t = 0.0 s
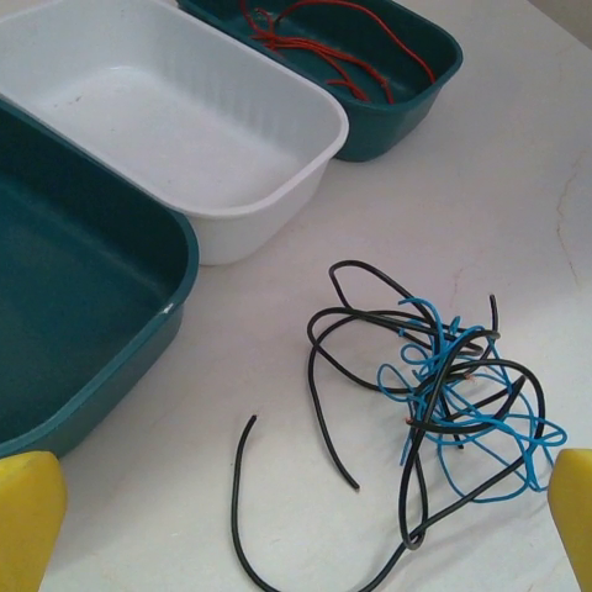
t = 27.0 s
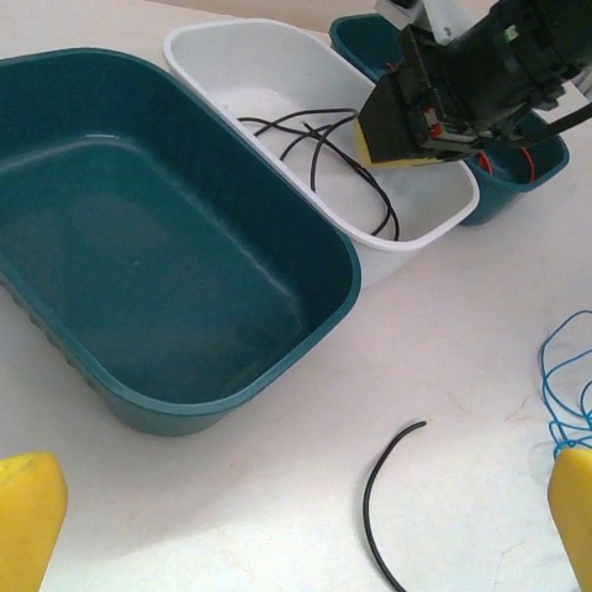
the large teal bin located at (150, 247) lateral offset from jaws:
Left 4in.
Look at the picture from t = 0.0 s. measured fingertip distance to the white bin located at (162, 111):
15in.
